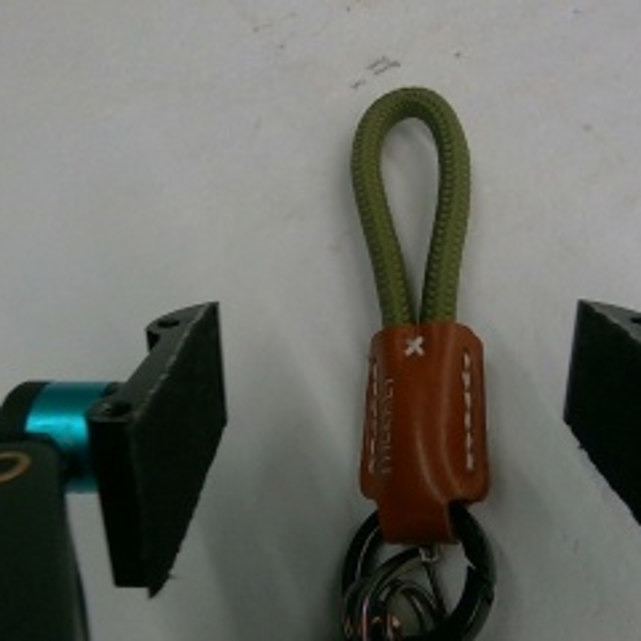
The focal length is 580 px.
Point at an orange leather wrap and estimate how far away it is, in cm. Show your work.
Location: (425, 460)
Edges: (424, 324), (424, 543)
Apparent span = 543 - 324 = 219 px
Physical span: about 3.9 cm
Depth = focal length * physical span / apparent span = 580 * 3.9 / 219 = 10.3 cm
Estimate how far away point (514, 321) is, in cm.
12.4
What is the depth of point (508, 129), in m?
0.15
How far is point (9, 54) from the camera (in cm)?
17.5
